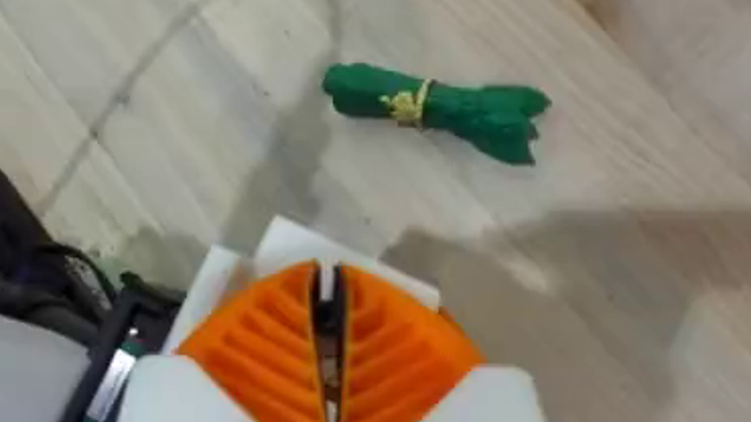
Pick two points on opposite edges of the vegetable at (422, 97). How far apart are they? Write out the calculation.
Physical span ≈ 10.1 cm
Edges: (326, 70), (537, 130)
Span in the image = √((537 - 326)² + (130 - 70)²) = 219 px
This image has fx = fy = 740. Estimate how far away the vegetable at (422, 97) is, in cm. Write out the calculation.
Distance from the camera = focal length × physical span / span in the image = 740 × 10.1 / 219 = 34.1 cm
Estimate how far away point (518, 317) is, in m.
0.35
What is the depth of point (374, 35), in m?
0.37
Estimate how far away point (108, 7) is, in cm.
41.5
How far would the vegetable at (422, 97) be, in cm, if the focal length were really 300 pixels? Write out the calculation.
Distance from the camera = focal length × physical span / span in the image = 300 × 10.1 / 219 = 13.8 cm
